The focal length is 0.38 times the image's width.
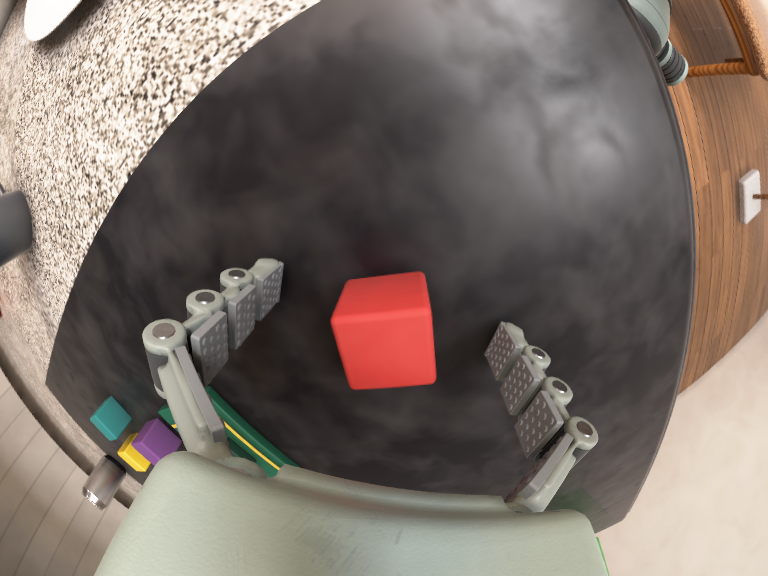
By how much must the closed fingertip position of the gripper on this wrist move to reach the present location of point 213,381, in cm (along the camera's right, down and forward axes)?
(-13.4, 5.9, 4.3)

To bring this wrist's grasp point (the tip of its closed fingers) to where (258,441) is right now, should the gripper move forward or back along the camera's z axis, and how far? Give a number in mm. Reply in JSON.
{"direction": "forward", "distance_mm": 59}

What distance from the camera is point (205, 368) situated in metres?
0.08

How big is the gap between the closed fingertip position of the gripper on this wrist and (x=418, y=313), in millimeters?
41

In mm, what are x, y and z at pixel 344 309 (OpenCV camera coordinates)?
(-16, 9, 118)

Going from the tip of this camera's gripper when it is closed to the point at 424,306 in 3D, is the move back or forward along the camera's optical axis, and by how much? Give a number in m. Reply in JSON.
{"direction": "back", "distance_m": 0.038}

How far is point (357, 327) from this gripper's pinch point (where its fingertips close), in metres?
0.04

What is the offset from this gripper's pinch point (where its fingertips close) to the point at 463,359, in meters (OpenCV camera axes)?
(0.044, 0.030, 0.018)

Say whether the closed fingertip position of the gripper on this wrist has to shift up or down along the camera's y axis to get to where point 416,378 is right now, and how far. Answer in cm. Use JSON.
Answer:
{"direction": "down", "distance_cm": 2.7}

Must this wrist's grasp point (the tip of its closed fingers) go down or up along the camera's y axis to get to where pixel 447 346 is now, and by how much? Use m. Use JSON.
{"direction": "down", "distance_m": 0.021}

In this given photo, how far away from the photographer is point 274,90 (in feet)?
0.36

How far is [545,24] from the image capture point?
85 millimetres

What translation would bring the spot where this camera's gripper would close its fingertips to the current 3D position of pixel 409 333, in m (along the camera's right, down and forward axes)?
(0.007, 0.005, -0.036)

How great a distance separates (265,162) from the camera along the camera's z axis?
0.409 ft

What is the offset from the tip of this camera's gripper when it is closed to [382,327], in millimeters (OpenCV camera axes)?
(-4, 3, -37)

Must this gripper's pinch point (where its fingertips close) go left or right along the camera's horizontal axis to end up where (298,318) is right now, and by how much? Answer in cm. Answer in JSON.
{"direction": "left", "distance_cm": 5.1}

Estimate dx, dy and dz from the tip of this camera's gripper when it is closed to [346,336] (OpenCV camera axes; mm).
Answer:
(-18, 7, -34)

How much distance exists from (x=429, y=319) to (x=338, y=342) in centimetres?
3.8

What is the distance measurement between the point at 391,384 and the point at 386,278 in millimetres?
49

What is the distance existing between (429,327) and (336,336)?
3.7 centimetres
